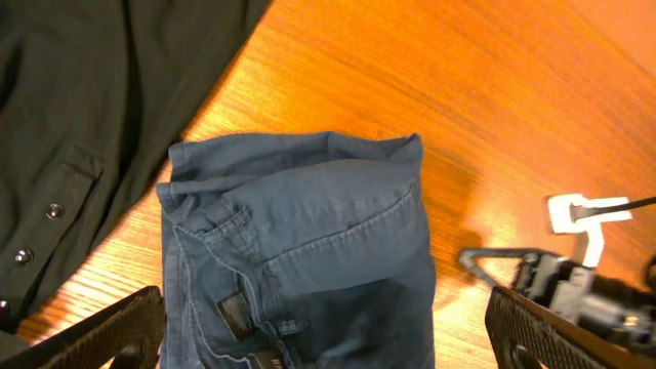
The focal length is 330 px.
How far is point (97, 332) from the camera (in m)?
0.068
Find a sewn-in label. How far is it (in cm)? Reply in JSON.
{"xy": [233, 305], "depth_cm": 29.2}
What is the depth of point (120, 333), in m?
0.075
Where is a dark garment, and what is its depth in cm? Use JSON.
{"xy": [113, 63], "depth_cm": 26.1}
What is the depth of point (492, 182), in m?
0.406
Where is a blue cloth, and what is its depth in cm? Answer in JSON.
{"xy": [294, 224], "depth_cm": 29.9}
